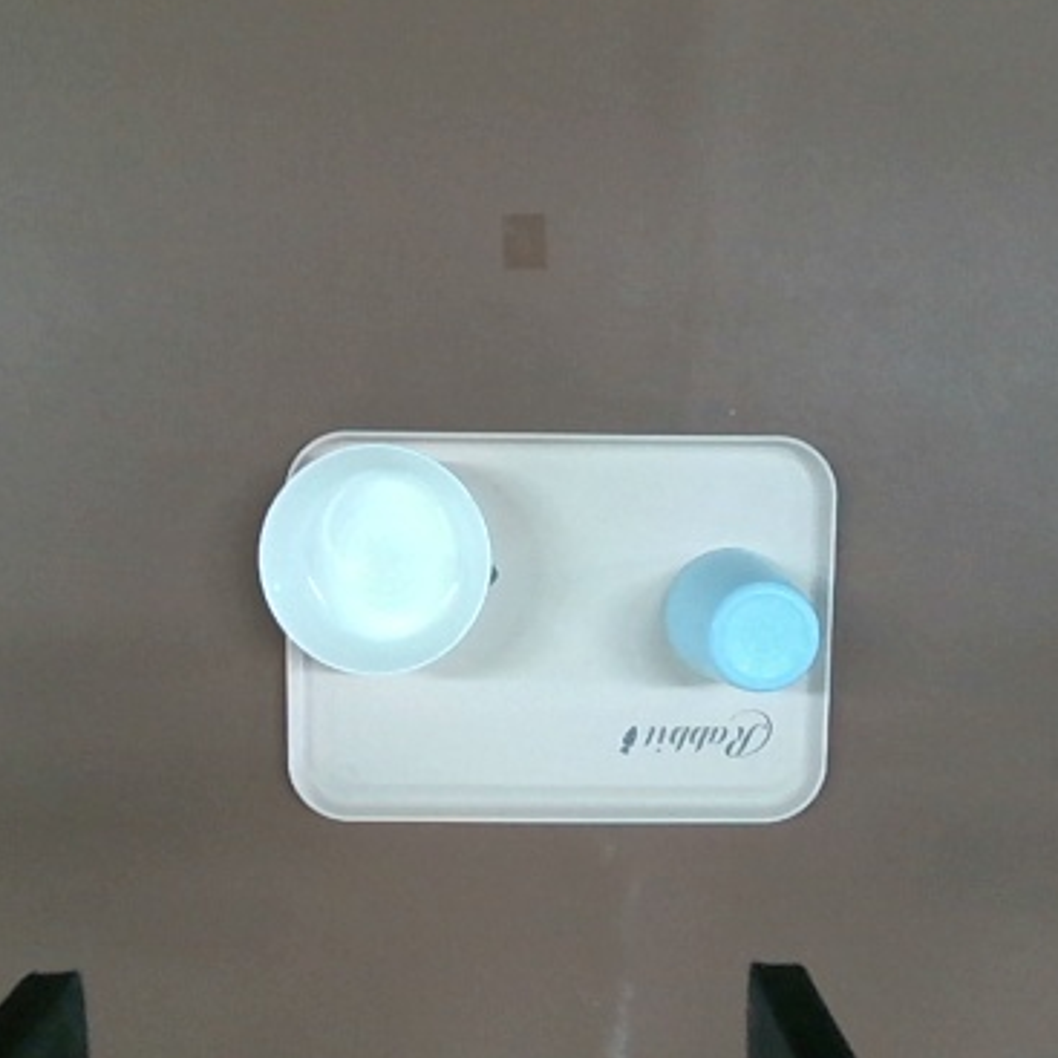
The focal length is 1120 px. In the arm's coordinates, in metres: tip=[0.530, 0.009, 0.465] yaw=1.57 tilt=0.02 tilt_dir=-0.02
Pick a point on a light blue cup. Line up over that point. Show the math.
Light blue cup: pixel (745, 624)
Spot straight below the gripper: (475, 595)
Gap right in the picture ≈ 0.133 m
Gap up in the picture ≈ -0.011 m
Picture right, in the arm's axes = (cos(yaw), sin(yaw)) = (cos(1.57), sin(1.57)) = (0.001, 1.000)
Picture up, in the arm's axes = (-sin(yaw), cos(yaw)) = (-1.000, 0.001)
Move = gap right * picture right + gap up * picture up = 0.133 * (0.001, 1.000) + (-0.011) * (-1.000, 0.001) = (0.011, 0.133) m
New position = tip + move = (0.530, 0.009) + (0.011, 0.133) = (0.541, 0.142) m
Distance to move = sqrt(0.011^2 + 0.133^2) = 0.133 m
Already lined up (within 0.02 m)? 0.133 >= 0.02, so no
